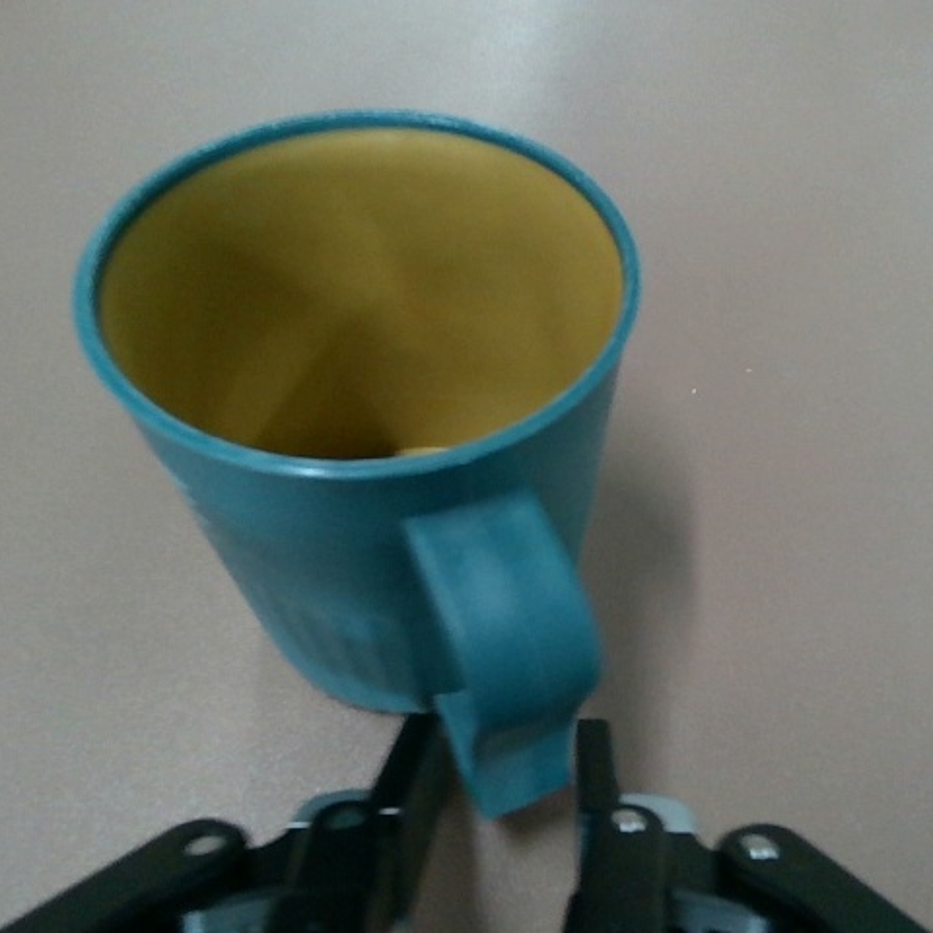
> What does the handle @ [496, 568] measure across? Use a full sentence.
The handle @ [496, 568] measures 0.7 in across.
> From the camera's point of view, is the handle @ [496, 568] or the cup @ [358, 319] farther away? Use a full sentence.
Of the cup @ [358, 319] and the handle @ [496, 568], the camera is farther from the cup.
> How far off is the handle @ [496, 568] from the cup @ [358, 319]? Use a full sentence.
Measured point to point, the cup @ [358, 319] and the handle @ [496, 568] are 3.3 in apart.
